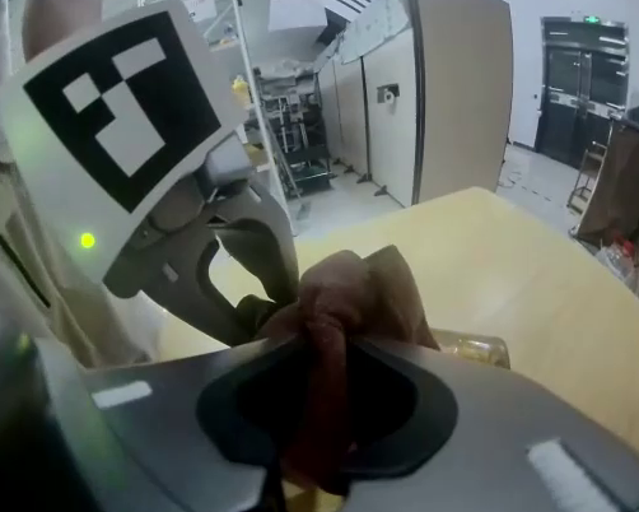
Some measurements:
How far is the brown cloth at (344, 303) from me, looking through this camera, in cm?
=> Maybe 10.8 centimetres.
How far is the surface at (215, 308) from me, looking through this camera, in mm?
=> About 115 millimetres.
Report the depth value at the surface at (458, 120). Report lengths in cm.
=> Looks like 98.3 centimetres.
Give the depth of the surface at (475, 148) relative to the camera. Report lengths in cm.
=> It's about 111.3 centimetres away.
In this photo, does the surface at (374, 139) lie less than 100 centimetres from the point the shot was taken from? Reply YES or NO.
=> NO
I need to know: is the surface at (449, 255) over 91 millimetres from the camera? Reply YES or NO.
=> YES
